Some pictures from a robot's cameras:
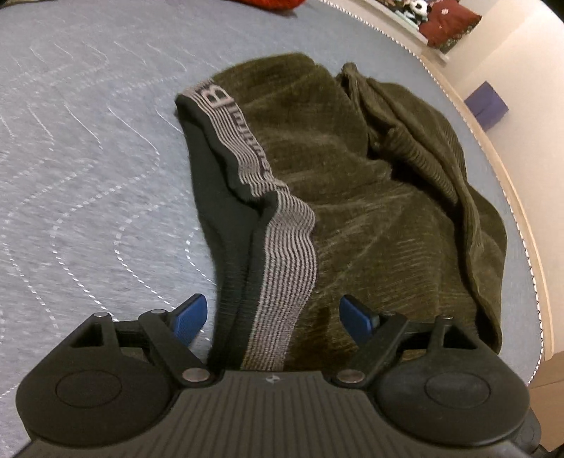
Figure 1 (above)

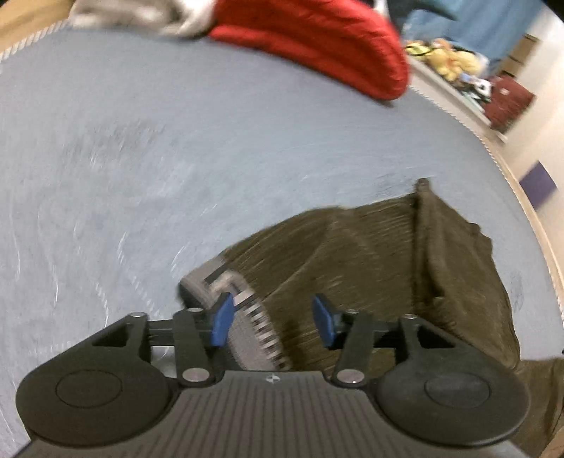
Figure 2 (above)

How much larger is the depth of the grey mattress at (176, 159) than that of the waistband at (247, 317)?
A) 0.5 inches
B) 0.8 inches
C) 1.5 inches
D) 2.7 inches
D

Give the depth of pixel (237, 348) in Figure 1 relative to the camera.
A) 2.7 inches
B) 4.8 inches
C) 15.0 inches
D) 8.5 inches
B

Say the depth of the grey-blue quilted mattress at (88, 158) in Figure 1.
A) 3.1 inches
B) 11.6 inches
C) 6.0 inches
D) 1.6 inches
C

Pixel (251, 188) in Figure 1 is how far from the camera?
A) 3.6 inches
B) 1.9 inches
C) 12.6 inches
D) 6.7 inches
D

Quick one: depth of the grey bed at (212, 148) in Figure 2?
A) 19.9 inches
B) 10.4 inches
B

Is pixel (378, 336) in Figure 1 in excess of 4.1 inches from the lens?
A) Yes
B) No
B

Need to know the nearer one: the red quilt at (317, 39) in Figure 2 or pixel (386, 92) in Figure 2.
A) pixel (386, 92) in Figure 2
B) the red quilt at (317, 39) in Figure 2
B

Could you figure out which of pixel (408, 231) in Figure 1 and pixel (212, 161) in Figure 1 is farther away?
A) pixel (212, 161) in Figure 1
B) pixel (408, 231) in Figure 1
B

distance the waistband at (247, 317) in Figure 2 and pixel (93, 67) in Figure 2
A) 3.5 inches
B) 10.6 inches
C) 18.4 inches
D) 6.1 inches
C

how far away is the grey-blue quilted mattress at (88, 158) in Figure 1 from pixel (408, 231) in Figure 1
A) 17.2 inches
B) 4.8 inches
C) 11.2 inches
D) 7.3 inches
C

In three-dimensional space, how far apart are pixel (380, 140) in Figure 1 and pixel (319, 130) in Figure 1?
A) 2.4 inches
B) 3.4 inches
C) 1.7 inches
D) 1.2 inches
B

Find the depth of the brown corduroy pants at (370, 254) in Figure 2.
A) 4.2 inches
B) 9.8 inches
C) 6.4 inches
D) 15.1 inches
B

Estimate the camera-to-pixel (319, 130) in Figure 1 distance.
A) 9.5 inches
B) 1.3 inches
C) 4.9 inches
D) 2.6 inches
A

